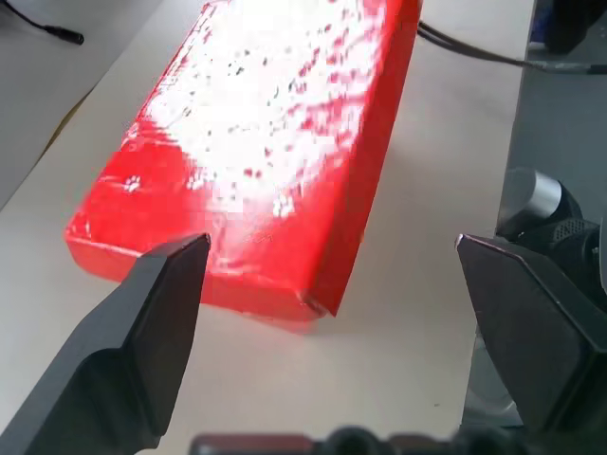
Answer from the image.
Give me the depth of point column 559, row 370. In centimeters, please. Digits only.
6.6
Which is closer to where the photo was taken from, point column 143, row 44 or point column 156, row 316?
point column 156, row 316
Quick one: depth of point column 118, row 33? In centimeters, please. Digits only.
38.1
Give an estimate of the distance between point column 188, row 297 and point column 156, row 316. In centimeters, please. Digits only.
1.7
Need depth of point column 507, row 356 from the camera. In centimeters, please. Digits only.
8.1
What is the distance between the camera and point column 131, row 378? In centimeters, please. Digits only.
6.3
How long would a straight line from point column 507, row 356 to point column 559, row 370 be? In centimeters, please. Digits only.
1.5
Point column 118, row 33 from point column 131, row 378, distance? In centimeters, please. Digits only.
42.5
